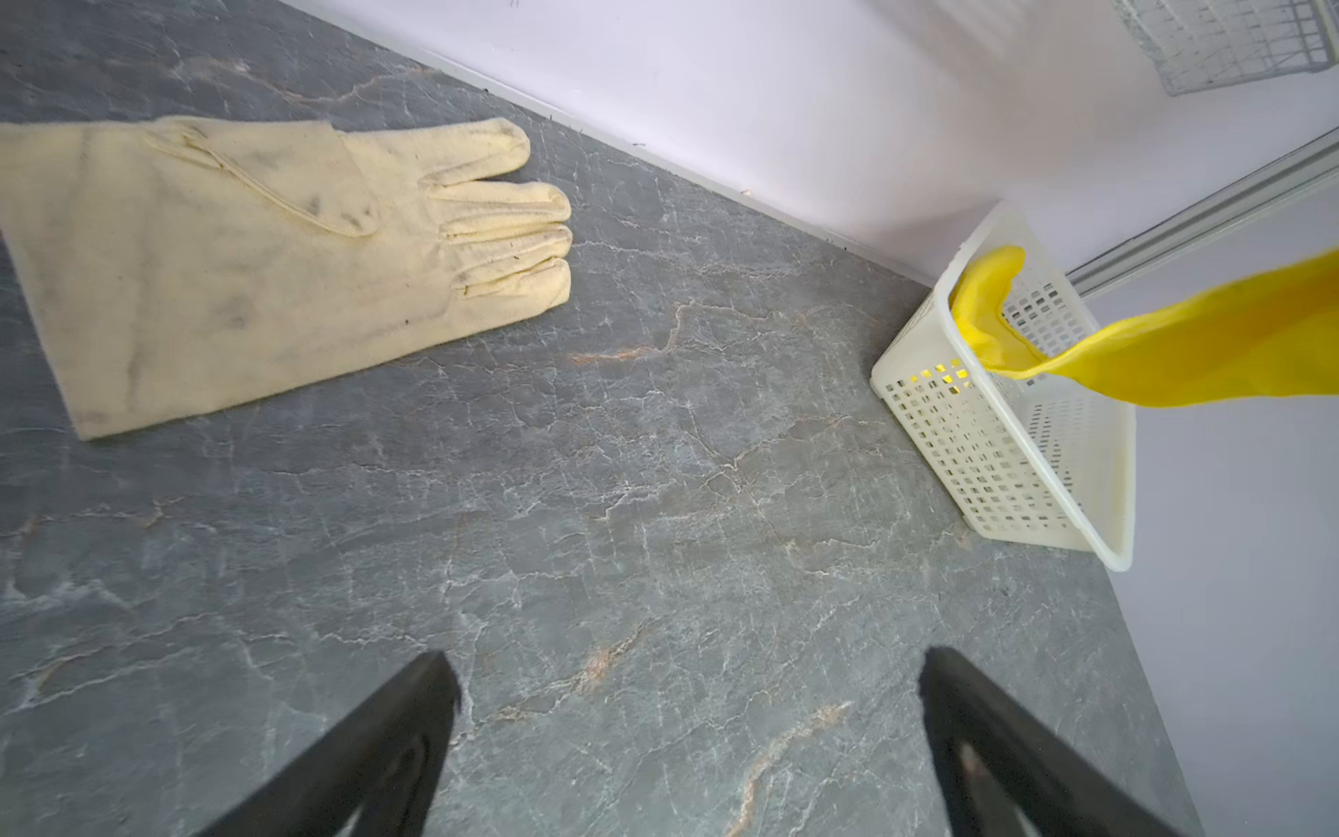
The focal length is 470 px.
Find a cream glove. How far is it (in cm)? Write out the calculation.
Pixel: (239, 259)
Edges: (281, 123), (292, 387)
Size in pixels = sqrt((292 - 281)^2 + (387 - 123)^2) = 264 px
True size ≈ 13.7 cm
Distance = focal length * true size / size in pixels = 470 * 13.7 / 264 = 24.4 cm
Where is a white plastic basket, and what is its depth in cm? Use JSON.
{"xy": [1025, 446], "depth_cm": 35.7}
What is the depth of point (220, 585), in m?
0.185
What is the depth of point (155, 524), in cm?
18.2
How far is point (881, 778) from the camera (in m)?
0.310
